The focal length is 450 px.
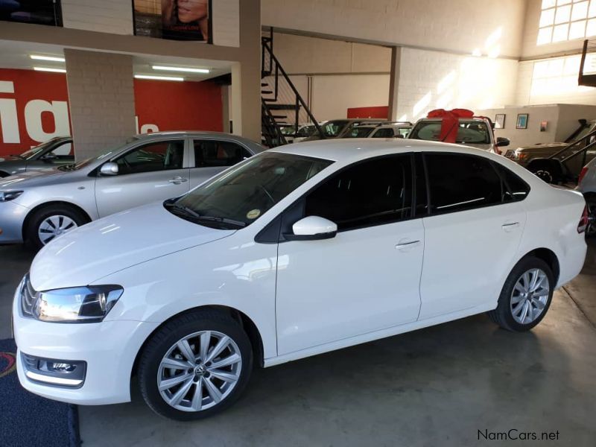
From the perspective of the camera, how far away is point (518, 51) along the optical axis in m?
20.3

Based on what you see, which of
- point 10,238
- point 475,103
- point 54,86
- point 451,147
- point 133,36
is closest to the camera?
point 451,147

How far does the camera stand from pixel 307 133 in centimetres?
1471

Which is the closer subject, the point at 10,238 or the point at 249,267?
the point at 249,267

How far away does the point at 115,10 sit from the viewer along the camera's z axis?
816cm

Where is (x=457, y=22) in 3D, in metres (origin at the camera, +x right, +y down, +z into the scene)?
(6.24, -7.88, 17.80)

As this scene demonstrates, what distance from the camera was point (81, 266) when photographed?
2520 millimetres

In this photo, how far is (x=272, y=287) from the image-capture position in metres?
2.67

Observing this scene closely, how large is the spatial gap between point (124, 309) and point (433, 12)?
58.7 feet

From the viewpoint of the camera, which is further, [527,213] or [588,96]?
[588,96]

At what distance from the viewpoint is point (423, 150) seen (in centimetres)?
334

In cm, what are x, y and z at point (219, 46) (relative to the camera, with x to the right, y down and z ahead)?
(-159, -359, 920)

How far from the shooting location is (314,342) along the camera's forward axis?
9.46 feet

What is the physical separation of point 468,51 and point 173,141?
52.8 feet

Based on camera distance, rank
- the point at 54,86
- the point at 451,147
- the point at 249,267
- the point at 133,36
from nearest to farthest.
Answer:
the point at 249,267 → the point at 451,147 → the point at 133,36 → the point at 54,86

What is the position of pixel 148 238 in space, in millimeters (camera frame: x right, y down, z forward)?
(-894, 91, 2715)

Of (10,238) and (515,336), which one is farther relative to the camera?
(10,238)

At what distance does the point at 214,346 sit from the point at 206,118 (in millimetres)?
13314

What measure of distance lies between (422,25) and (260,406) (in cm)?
1696

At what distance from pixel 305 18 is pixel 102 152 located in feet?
33.2

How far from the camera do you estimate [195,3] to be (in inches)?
348

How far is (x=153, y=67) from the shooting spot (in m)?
10.5

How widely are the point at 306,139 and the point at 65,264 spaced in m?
10.5
